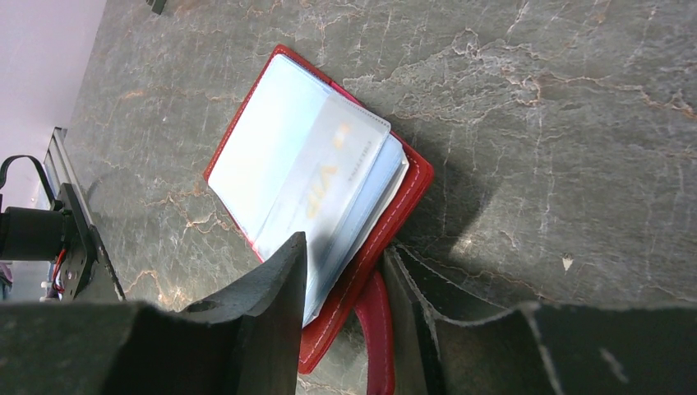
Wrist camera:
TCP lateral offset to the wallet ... Right: 0.006m.
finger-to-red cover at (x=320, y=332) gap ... 0.038m.
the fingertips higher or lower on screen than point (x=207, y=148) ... Lower.
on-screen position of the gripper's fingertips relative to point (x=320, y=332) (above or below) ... Above.
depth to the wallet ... 0.135m.
